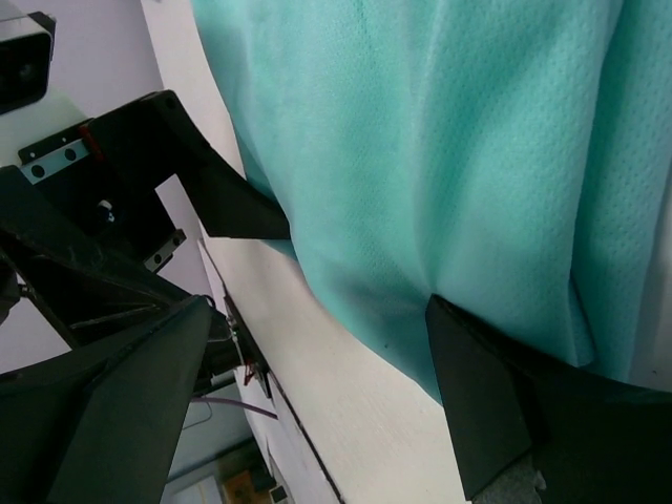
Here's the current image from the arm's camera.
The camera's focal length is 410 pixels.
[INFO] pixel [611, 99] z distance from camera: 7.3 centimeters
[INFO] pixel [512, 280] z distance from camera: 9.6 centimeters
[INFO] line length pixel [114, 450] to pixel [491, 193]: 9.9 centimeters
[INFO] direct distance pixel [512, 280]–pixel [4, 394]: 9.8 centimeters
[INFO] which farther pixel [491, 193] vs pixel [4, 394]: pixel [491, 193]
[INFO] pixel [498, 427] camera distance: 8.7 centimeters
